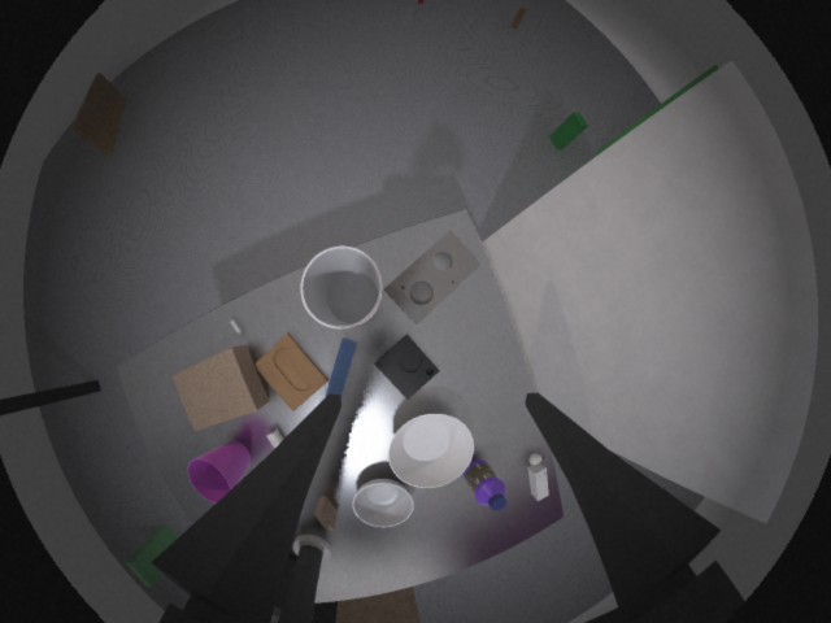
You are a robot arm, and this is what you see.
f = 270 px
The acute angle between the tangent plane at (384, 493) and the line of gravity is 90°.
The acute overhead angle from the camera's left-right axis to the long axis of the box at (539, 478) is 74°.
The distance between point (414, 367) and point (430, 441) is 148 millimeters.
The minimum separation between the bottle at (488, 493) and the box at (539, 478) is 96 millimeters.
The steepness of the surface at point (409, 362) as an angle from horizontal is 1°.
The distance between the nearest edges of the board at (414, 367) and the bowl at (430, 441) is 38 millimeters.
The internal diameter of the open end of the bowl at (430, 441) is 145 millimeters.
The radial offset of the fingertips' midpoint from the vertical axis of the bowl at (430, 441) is 192 millimeters.
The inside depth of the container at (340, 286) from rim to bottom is 143 millimeters.
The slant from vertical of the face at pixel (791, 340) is 0°.
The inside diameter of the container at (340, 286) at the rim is 98 millimeters.
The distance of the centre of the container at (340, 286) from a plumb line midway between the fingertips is 114 millimeters.
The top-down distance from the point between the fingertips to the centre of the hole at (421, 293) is 100 millimeters.
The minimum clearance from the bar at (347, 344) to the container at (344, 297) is 23 millimeters.
